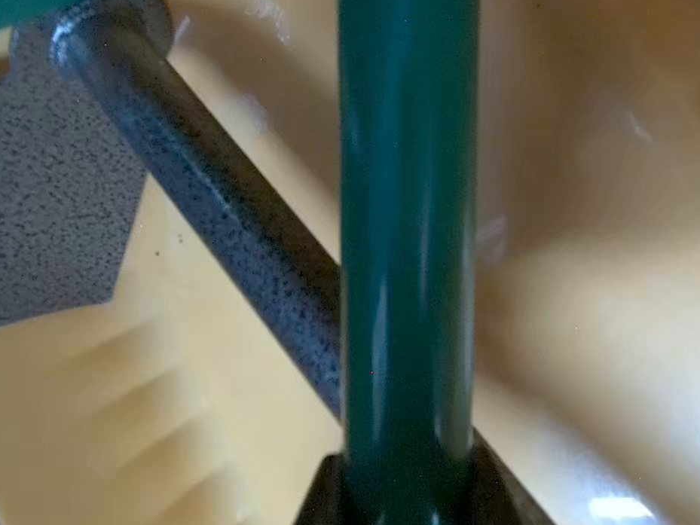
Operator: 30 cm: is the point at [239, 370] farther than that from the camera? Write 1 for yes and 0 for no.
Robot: 0
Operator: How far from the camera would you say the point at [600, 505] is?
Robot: 13.1 cm.
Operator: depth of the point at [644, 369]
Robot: 11.3 cm.
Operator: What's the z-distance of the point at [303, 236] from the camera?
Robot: 10.1 cm.
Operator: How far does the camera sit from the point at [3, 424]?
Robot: 18.3 cm.
